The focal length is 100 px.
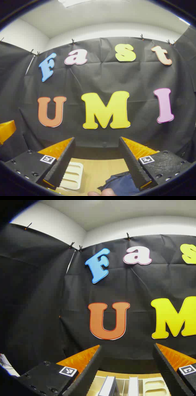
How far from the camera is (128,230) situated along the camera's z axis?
1.061 meters

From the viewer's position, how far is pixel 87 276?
2.533ft

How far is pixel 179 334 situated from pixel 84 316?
24.88 inches

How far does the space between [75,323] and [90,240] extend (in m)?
1.284

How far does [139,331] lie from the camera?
52.7 centimetres

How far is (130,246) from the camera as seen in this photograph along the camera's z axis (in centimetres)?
70.6

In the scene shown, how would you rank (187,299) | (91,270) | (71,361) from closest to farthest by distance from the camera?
(71,361)
(187,299)
(91,270)

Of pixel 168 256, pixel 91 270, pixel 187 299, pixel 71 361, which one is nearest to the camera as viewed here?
pixel 71 361

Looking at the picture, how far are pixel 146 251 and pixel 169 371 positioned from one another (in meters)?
0.805

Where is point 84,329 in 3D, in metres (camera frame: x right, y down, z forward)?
(-0.109, 0.250, 0.688)

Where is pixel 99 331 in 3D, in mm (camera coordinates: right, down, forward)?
(0, 241, 637)

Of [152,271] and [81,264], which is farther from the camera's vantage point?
[81,264]

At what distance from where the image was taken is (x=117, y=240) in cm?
77.5

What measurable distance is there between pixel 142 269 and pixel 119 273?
158mm

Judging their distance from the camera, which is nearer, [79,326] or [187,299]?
[187,299]

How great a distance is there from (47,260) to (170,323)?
1.006m

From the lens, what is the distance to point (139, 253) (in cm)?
64.9

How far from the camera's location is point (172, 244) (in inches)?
21.85

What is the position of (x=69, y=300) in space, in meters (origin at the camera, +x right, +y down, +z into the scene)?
(-0.227, 0.022, 0.773)

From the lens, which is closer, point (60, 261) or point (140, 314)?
point (140, 314)

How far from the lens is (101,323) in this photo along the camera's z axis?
640 millimetres

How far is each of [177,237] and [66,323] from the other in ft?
4.073

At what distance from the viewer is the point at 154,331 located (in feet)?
1.596
